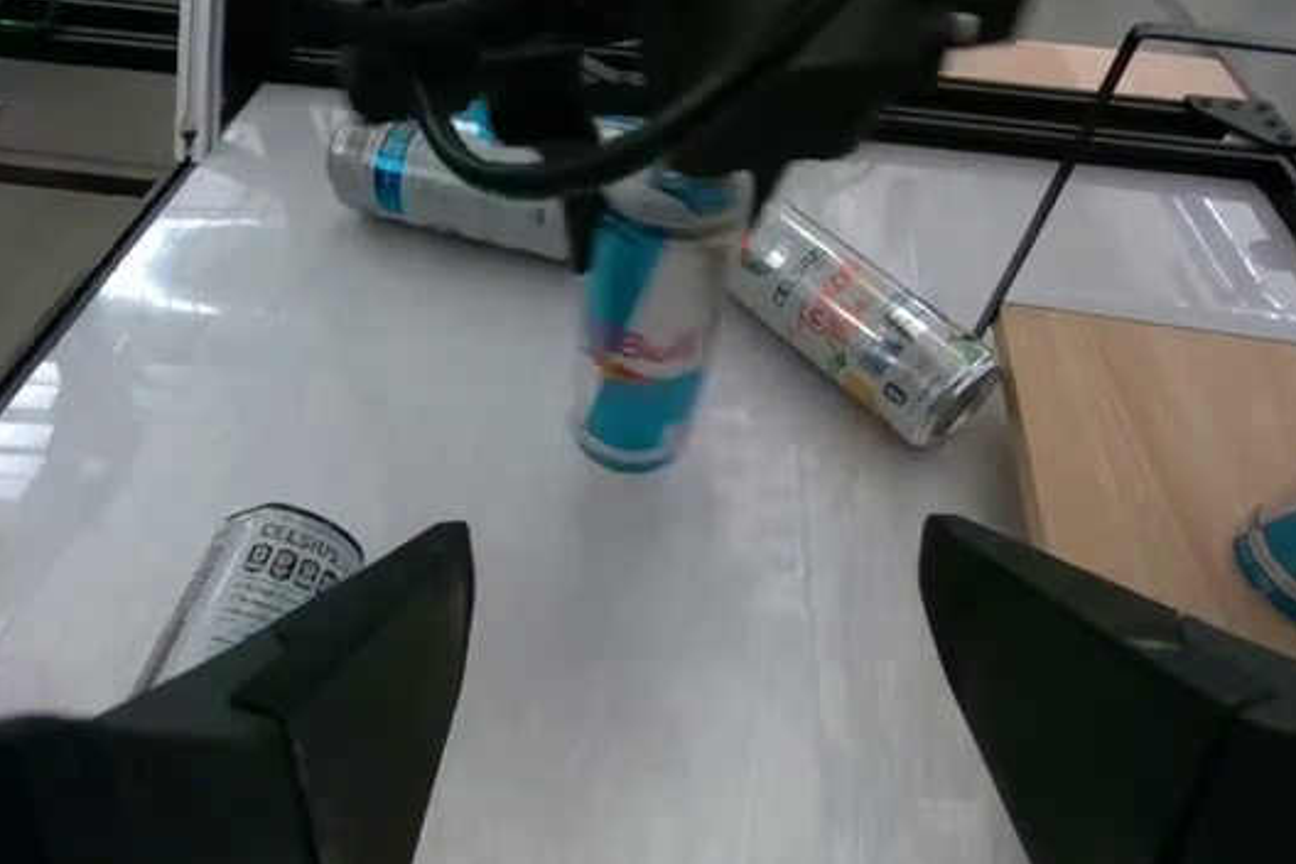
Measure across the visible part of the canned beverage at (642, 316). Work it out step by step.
Actual size ≈ 4.6 cm
Opposite edges: (586, 304), (713, 331)
Apparent size = √((713 − 586)² + (331 − 304)²) = 130 px
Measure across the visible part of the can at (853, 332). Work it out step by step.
Actual size ≈ 5.3 cm
Opposite edges: (826, 371), (892, 279)
Apparent size = √((892 − 826)² + (371 − 279)²) = 113 px
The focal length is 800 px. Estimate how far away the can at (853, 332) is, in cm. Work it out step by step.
Depth = focal length × actual size ÷ apparent size = 800 × 5.3 ÷ 113 = 37.5 cm
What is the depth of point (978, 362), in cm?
35.5
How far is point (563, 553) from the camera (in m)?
0.347
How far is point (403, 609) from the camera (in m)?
0.080
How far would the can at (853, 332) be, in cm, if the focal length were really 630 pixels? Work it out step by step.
Depth = focal length × actual size ÷ apparent size = 630 × 5.3 ÷ 113 = 29.5 cm
